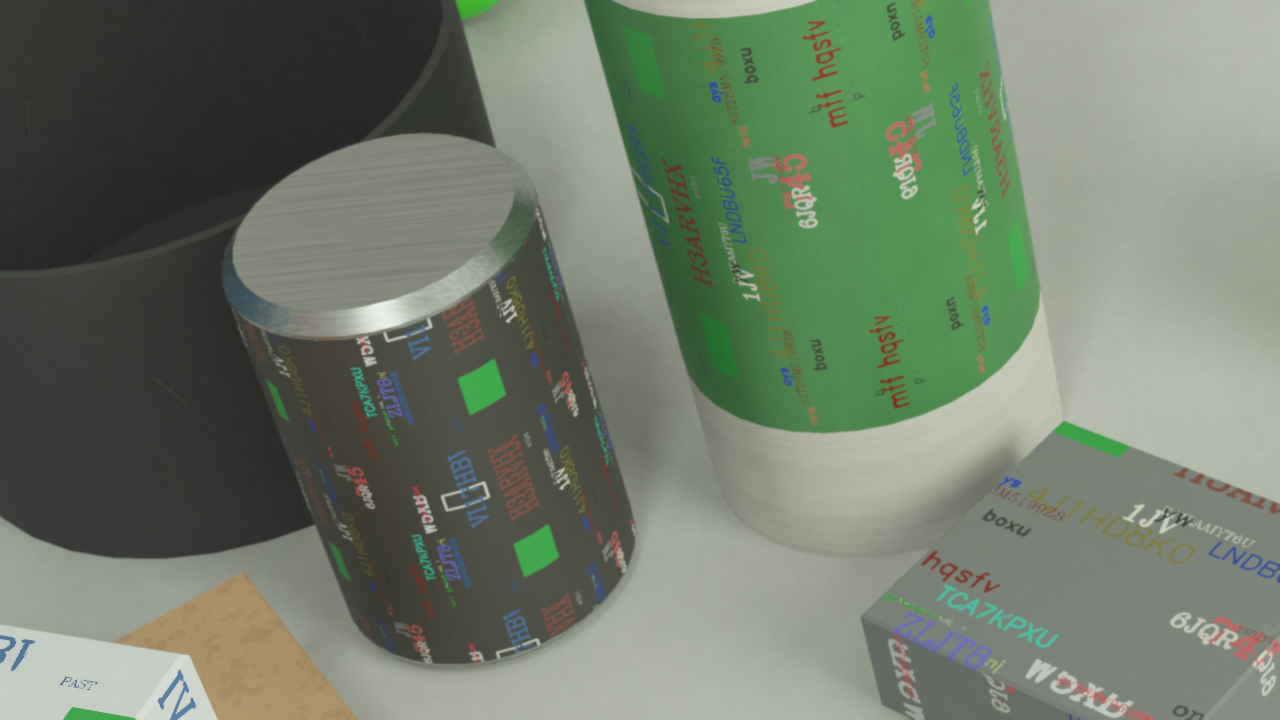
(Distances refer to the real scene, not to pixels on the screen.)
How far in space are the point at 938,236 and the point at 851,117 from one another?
4.2 centimetres

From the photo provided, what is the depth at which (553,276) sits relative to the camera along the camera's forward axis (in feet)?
2.228

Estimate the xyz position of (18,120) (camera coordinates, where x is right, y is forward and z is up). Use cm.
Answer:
(-17.8, 85.5, 6.9)

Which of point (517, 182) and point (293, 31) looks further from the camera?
point (293, 31)

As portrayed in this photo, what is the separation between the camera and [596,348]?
2.634ft

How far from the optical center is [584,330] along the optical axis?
2.658 ft

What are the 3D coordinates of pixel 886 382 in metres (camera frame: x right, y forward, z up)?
(0.056, 0.681, -0.005)

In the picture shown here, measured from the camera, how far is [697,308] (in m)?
0.687

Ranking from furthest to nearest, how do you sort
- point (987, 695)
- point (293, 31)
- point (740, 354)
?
point (293, 31)
point (740, 354)
point (987, 695)

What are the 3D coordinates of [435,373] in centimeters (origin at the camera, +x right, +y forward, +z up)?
(-4.5, 65.7, -0.3)

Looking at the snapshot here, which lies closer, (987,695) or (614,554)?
(987,695)

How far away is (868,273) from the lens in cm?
66.2

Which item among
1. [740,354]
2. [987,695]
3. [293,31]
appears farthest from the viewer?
[293,31]

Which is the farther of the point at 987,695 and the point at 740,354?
the point at 740,354

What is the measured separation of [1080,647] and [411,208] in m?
0.178

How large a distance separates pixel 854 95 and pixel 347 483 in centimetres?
14.8

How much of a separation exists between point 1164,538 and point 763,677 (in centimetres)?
10.0

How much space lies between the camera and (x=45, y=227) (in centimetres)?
87.2

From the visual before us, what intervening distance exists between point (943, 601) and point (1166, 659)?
53 mm

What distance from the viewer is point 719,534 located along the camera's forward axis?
73.3 cm

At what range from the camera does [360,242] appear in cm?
66.8

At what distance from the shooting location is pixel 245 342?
2.219ft

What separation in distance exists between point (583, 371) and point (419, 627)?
72 mm
